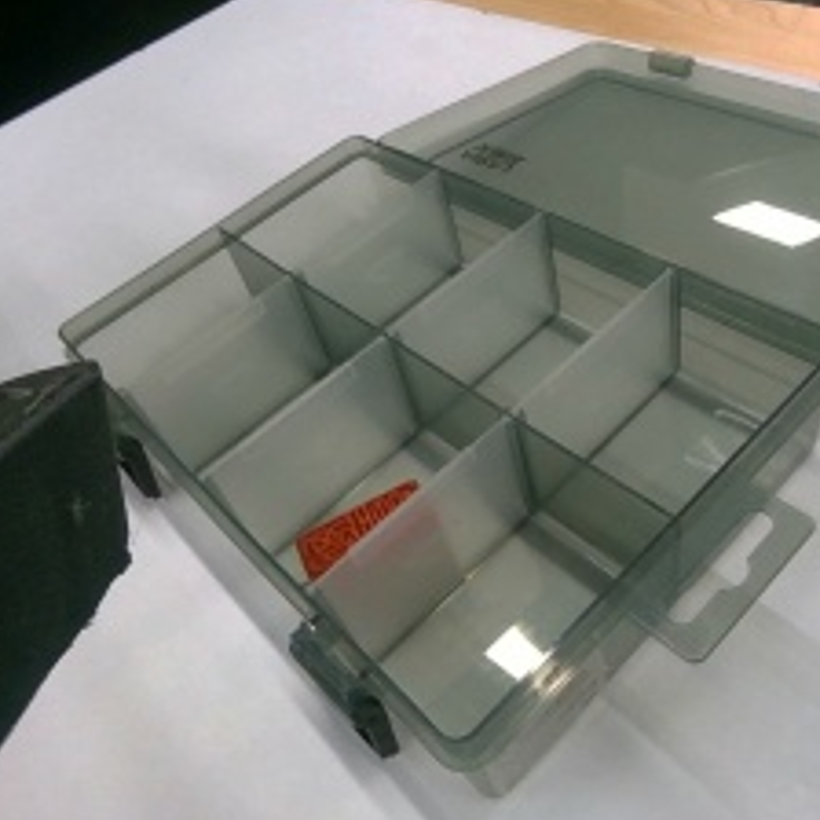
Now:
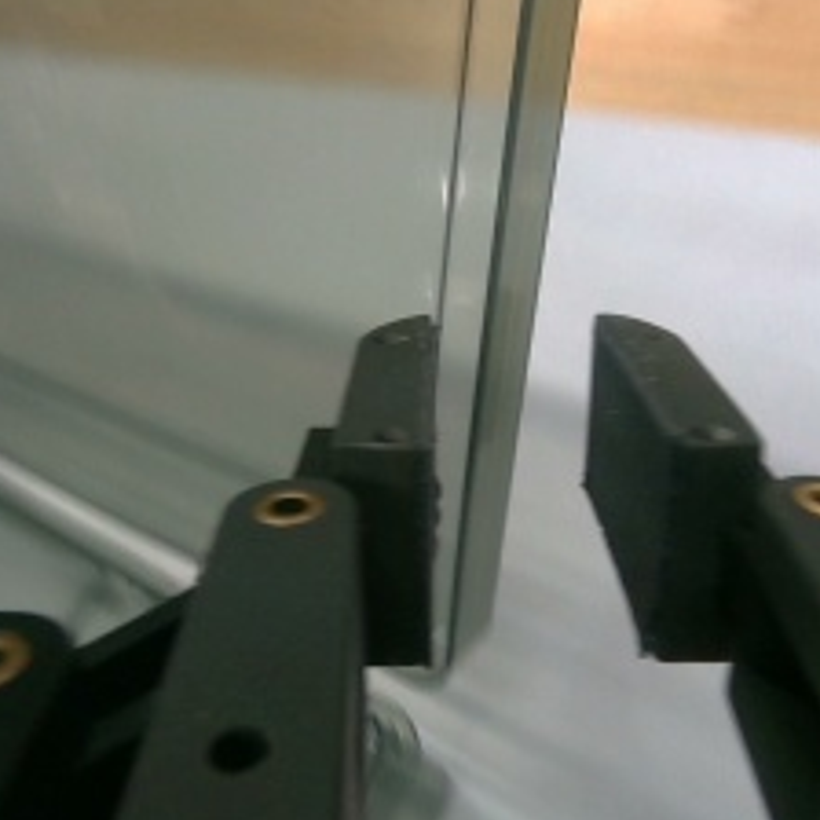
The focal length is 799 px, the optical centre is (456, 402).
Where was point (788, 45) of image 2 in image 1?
out of view
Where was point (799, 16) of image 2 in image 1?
out of view
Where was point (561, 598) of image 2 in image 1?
out of view
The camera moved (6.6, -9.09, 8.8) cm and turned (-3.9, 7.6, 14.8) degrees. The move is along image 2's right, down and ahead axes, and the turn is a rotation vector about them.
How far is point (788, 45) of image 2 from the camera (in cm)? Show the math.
Match in image 1: out of view, so can't triangulate
Depth ≈ 25.4 cm
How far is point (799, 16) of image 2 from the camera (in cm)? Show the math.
Match in image 1: out of view, so can't triangulate
Depth ≈ 26.0 cm
